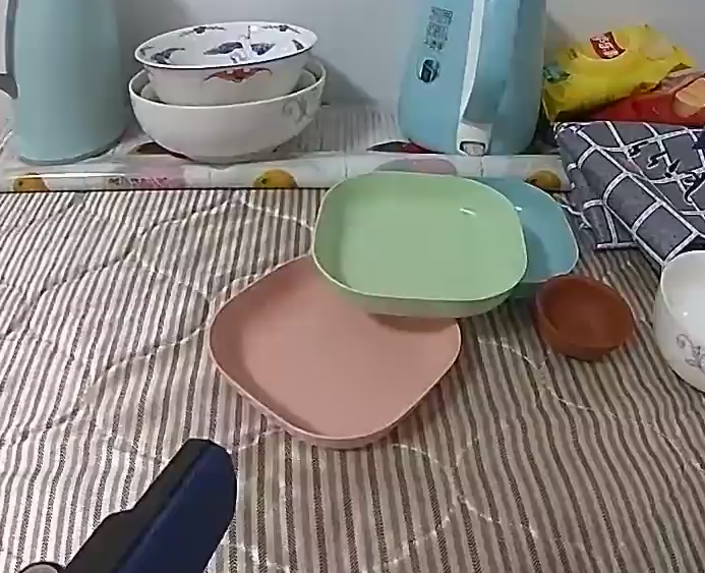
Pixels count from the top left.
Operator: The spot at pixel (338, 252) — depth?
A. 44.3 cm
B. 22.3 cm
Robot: A. 44.3 cm
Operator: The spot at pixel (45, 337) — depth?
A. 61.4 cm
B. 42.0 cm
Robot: B. 42.0 cm
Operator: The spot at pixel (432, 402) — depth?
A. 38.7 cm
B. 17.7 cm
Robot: A. 38.7 cm
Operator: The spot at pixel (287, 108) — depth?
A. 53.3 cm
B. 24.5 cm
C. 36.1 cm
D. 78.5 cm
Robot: A. 53.3 cm
